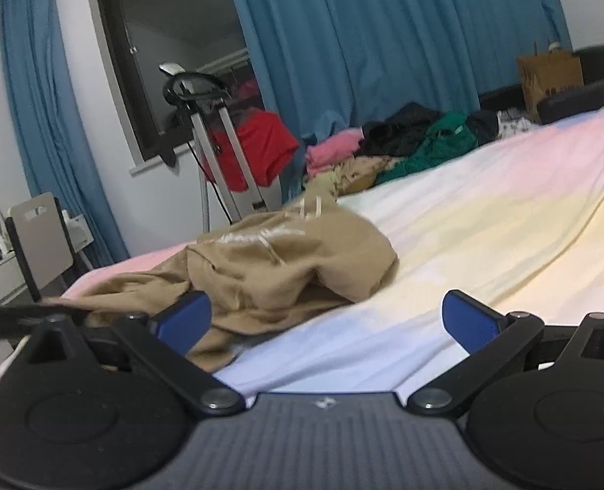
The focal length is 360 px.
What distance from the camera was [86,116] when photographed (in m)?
1.65

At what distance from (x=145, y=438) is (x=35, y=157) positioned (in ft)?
7.29

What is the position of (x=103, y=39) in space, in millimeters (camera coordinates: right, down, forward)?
(-1121, -1084, 1537)

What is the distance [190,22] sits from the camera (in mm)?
1584

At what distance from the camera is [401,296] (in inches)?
13.08

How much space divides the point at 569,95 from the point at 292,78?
1.11m

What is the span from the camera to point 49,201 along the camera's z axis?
1.30 meters

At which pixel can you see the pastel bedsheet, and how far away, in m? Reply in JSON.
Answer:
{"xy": [542, 237], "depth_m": 0.313}

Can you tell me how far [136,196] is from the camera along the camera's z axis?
180.3 cm

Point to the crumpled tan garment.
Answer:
[282,266]

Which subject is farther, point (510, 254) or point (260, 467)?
point (510, 254)

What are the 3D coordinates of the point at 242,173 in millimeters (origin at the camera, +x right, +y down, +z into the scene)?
(-225, -266, 1338)

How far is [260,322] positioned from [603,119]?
68.1cm

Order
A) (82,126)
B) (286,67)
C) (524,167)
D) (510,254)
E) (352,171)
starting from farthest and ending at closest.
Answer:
1. (82,126)
2. (286,67)
3. (352,171)
4. (524,167)
5. (510,254)

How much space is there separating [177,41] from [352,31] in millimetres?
934

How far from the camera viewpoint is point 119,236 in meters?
1.84

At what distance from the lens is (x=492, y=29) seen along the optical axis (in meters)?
1.32

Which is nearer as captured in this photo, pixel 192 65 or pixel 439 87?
pixel 439 87

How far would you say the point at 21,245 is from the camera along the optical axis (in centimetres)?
108.8
